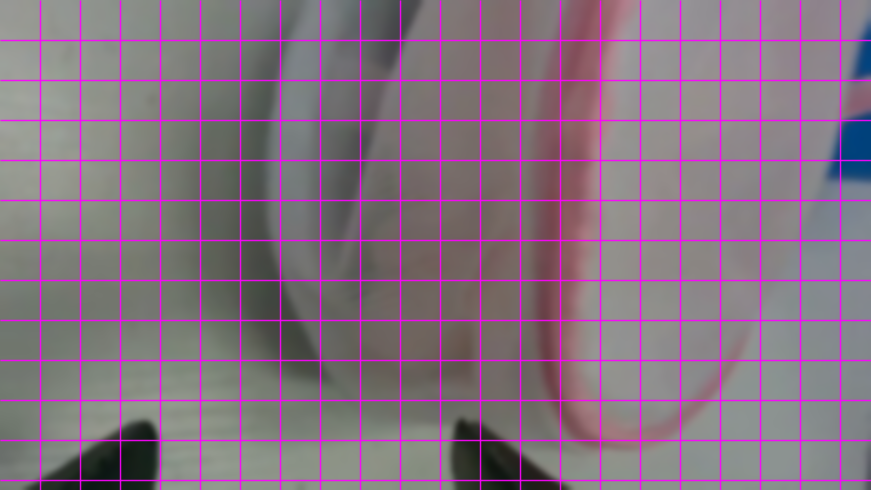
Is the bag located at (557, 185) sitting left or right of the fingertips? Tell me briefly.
Right, I think.

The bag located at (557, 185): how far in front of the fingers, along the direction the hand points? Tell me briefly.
That'd be 23mm.

